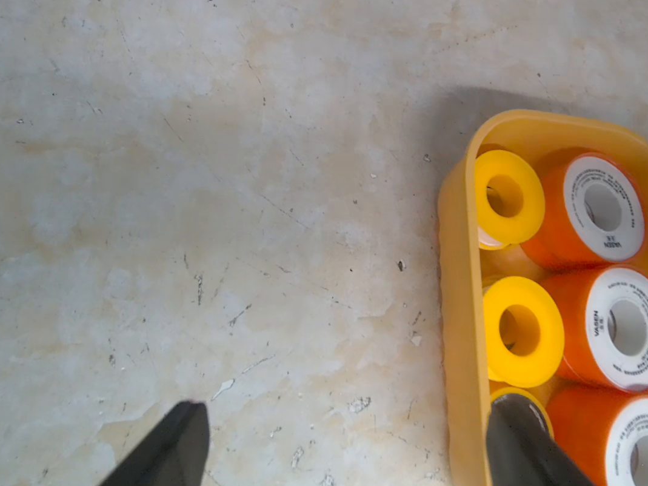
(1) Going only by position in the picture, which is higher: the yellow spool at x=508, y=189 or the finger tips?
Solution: the yellow spool at x=508, y=189
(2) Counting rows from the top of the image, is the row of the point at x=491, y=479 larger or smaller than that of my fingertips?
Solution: larger
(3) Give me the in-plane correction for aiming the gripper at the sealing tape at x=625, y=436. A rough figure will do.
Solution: 0.15 m to the right and 0.13 m down
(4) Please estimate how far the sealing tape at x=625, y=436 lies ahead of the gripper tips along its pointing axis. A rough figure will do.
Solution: about 0.08 m
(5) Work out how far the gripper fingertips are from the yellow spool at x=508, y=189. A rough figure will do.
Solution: about 0.21 m
